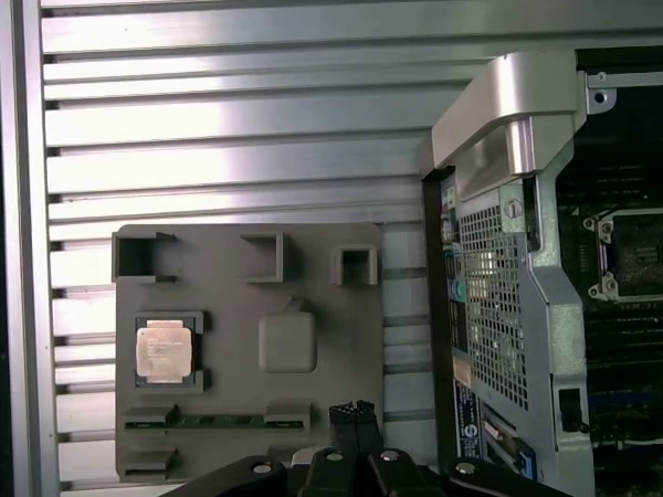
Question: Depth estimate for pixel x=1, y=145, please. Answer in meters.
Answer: 0.376 meters.

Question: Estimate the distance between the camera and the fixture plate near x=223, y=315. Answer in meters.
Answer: 0.357 meters.

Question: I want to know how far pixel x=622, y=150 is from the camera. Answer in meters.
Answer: 0.359 meters.

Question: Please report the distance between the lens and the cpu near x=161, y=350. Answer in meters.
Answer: 0.339 meters.

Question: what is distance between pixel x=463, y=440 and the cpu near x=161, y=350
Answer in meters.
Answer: 0.250 meters.

